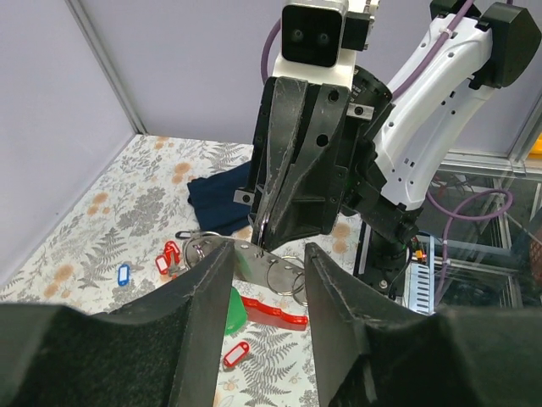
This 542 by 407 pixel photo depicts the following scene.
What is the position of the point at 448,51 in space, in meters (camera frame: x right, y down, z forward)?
(0.188, -0.167, 0.349)

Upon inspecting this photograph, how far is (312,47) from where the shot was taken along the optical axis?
22.8 centimetres

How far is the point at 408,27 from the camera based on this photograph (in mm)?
634

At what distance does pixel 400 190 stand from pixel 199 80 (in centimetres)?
61.1

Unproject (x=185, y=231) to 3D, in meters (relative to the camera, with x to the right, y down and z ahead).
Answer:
(-0.192, 0.053, 0.727)

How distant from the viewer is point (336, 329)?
7.5 cm

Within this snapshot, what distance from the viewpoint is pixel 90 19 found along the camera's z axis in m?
0.81

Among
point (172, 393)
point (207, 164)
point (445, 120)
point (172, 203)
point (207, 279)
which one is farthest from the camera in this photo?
point (207, 164)

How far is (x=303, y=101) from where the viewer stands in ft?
0.70

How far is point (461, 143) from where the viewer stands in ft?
2.52

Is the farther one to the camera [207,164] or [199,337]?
[207,164]

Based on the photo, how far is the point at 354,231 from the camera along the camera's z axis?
26.46 inches

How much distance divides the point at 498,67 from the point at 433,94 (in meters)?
0.08

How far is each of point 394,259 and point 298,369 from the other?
10.08 inches

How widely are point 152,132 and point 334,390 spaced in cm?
108.9

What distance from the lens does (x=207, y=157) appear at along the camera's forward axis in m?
0.89

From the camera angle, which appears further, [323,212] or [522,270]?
[522,270]

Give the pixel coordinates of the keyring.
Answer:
(254, 256)
